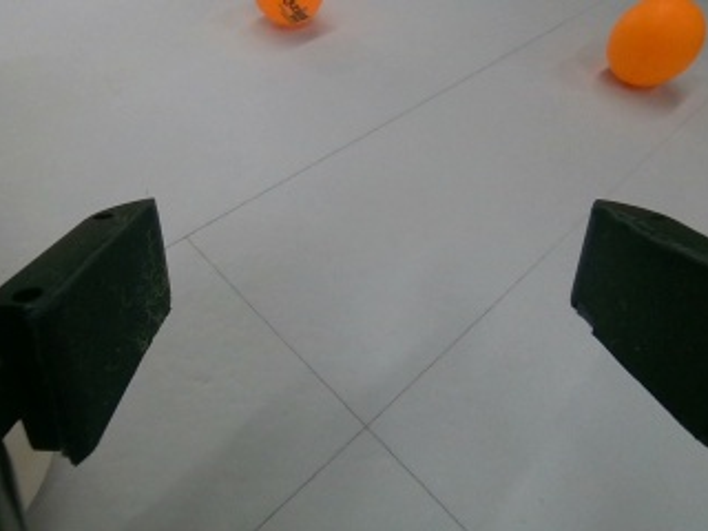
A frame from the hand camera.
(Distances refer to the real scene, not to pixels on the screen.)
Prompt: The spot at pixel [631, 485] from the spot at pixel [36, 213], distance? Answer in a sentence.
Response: They're about 8.2 inches apart.

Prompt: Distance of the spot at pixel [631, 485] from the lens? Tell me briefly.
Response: 4.9 inches or so.

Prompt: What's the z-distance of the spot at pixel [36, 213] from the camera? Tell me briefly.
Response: Around 6.7 inches.

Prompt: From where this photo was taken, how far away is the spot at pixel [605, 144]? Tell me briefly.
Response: Close to 8.6 inches.

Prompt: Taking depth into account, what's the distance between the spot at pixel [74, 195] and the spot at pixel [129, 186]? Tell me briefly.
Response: Looks like 0.8 inches.

